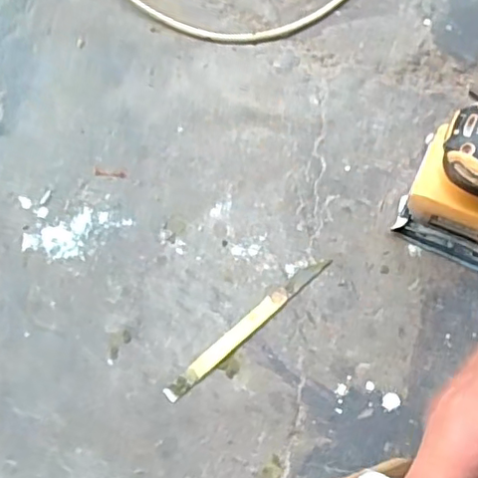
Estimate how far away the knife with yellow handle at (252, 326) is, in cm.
54.0
